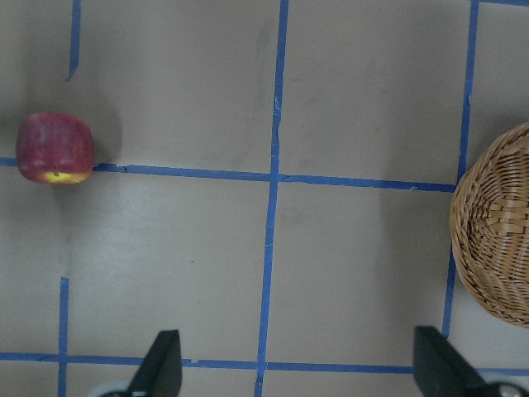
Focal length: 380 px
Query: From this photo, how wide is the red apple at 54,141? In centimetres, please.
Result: 7.6
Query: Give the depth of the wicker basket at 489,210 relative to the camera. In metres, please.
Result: 0.476
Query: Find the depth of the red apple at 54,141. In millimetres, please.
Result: 398
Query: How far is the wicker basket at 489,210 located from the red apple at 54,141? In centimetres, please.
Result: 50.9
